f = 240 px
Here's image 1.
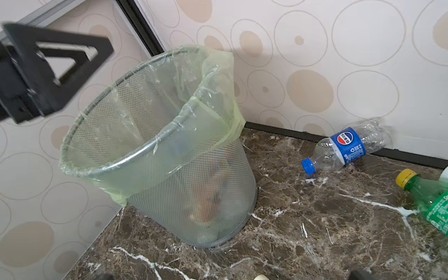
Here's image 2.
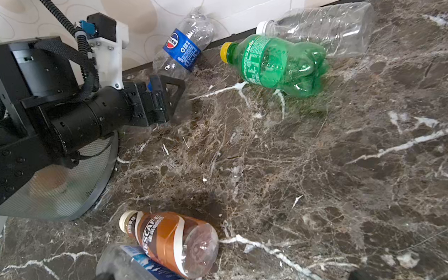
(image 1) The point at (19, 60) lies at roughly 0.189m from the camera.
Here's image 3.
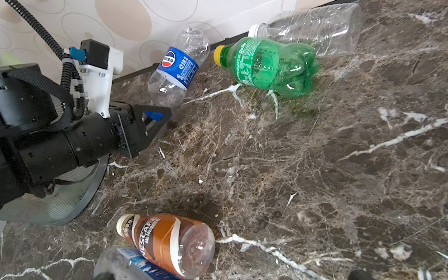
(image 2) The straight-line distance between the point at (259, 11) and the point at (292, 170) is 0.283m.
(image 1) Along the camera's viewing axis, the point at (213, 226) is 0.430m out.
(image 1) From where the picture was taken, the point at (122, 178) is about 0.299m away.
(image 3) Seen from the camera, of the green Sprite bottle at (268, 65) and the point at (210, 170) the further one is the point at (210, 170).
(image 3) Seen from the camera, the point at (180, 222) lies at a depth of 0.274m.
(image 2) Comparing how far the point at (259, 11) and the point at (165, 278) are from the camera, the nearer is the point at (165, 278).
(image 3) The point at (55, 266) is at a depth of 0.438m.
